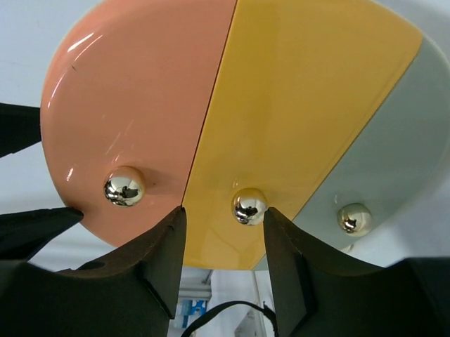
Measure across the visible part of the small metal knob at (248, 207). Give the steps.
True size ≈ 2.1 cm
Edges: (243, 223), (255, 189)
Apparent size = √((255 - 243)² + (223 - 189)²) = 36 px
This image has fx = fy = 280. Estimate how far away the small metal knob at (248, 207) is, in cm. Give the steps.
Depth = focal length · true size / apparent size = 280 · 2.1 / 36 = 16.3 cm
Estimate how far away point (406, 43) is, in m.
0.113
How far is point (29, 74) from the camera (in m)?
0.441
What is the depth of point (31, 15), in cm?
39.1
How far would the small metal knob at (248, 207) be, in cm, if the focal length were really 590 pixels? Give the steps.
Depth = focal length · true size / apparent size = 590 · 2.1 / 36 = 34.4 cm
